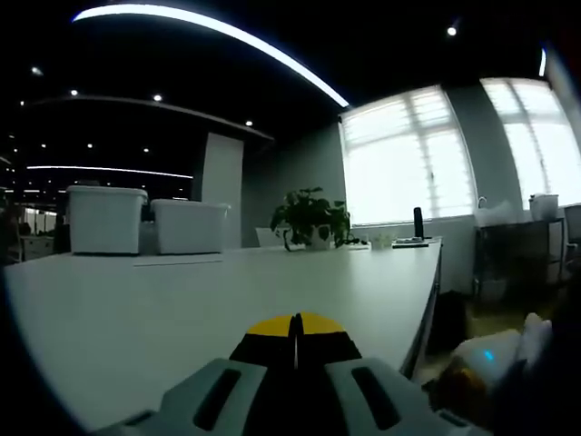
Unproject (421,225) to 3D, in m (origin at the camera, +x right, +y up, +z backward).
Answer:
(0.835, -0.029, -1.077)

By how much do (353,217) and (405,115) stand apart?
5.275ft

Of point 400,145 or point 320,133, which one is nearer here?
point 400,145

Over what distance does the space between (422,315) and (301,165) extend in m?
3.235

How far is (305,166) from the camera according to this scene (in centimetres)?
314.3

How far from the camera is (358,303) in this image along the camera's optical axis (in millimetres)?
189

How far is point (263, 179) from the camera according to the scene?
3853 mm

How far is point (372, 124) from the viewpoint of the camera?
2306mm

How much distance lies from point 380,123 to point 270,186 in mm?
2345

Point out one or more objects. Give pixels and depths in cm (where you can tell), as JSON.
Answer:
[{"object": "blue light", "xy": [491, 357]}, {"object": "windows", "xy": [408, 154]}, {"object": "potted plant", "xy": [310, 218], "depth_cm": 93.9}, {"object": "worktop", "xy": [182, 299], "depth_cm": 20.3}]

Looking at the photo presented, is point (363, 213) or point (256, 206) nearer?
point (363, 213)

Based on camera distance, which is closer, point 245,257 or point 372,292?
point 372,292

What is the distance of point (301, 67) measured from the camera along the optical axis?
5.164ft

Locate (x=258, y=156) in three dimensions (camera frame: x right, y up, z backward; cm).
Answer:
(-83.4, 142.8, -402.5)

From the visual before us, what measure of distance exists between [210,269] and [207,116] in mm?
3055

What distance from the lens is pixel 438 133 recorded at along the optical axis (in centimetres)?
165.4

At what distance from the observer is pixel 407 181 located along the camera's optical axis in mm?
2010

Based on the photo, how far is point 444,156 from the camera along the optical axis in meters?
1.640
